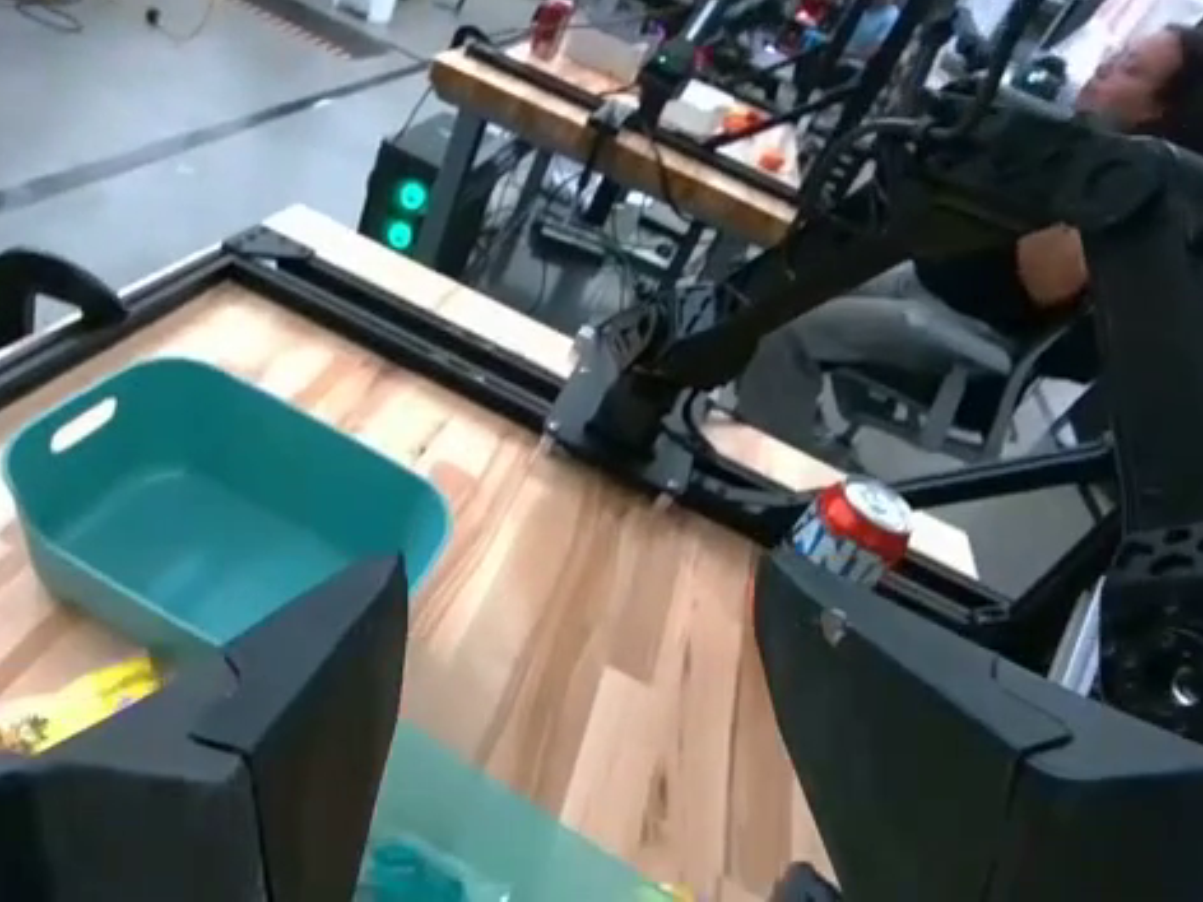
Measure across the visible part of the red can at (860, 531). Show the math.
Actual span ≈ 6.5 cm
Opposite edges: (814, 500), (901, 558)
Apparent span = √((901 - 814)² + (558 - 500)²) = 105 px
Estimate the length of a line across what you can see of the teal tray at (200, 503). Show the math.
Actual span ≈ 15.6 cm
Opposite edges: (145, 645), (278, 401)
Apparent span = √((278 - 145)² + (645 - 401)²) = 278 px
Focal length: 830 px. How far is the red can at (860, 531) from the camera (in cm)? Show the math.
Distance from the camera = focal length · actual span / apparent span = 830 · 6.5 / 105 = 51.4 cm
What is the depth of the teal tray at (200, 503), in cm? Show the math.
Distance from the camera = focal length · actual span / apparent span = 830 · 15.6 / 278 = 46.6 cm
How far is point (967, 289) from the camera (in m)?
1.857
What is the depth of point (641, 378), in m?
0.660
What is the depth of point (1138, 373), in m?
0.306
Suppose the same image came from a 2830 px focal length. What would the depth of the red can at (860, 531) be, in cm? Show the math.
Distance from the camera = focal length · actual span / apparent span = 2830 · 6.5 / 105 = 175.2 cm
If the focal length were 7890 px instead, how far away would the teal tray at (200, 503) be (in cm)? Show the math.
Distance from the camera = focal length · actual span / apparent span = 7890 · 15.6 / 278 = 442.7 cm
